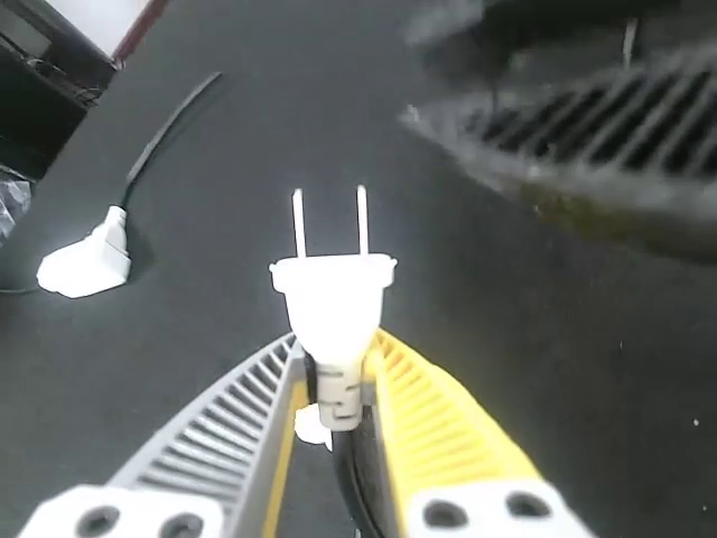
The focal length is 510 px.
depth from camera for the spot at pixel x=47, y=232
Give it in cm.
The camera is 38.3 cm from the spot at pixel x=47, y=232.
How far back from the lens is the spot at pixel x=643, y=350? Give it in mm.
The depth is 209 mm.
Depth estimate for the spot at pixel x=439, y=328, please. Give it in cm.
Looks like 24.3 cm.
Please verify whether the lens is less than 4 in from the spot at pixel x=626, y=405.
nope
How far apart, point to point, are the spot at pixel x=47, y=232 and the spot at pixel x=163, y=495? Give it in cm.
About 37.1 cm.
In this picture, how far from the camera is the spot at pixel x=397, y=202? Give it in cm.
Roughly 27.8 cm.
